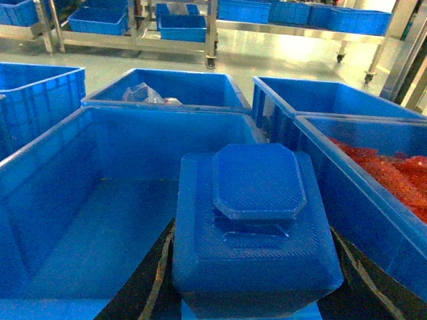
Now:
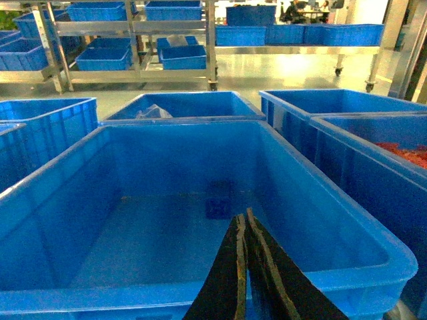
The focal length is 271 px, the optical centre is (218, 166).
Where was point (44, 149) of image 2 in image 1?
[25, 121]
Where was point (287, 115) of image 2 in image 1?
[276, 107]
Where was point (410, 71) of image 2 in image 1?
[406, 71]
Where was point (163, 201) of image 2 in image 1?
[143, 185]
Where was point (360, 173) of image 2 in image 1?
[332, 181]
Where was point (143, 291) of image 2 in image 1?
[89, 306]
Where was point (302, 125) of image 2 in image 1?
[288, 121]
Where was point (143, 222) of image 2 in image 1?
[121, 206]
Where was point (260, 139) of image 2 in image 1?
[243, 134]
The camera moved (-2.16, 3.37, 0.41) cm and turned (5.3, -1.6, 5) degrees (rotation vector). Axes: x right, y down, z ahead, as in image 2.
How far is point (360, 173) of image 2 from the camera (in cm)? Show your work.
Same point in image 1: (332, 181)
Lens distortion: small
With the camera's turn undone = (332, 181) rotated by (-5.3, 1.6, -5) degrees = (344, 196)
Shift in y = 196 - 173 = 23 px
Pixels from centre = 196 - 166 = 30 px
Depth = (focal length * move down - pixels from centre * move ahead) / shift = (271 * 3.37 - 30 * 0.41) / 23 = (913.27 - 12.3) / 23 = 900.97 / 23 = 39.2 cm
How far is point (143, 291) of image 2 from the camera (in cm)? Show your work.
Same point in image 1: (89, 306)
Lens distortion: small
With the camera's turn undone = (89, 306) rotated by (-5.3, 1.6, -5) degrees = (106, 349)
Shift in y = 349 - 291 = 58 px
Pixels from centre = 349 - 166 = 183 px
Depth = (focal length * move down - pixels from centre * move ahead) / shift = (271 * 3.37 - 183 * 0.41) / 58 = (913.27 - 75.03) / 58 = 838.24 / 58 = 14.5 cm
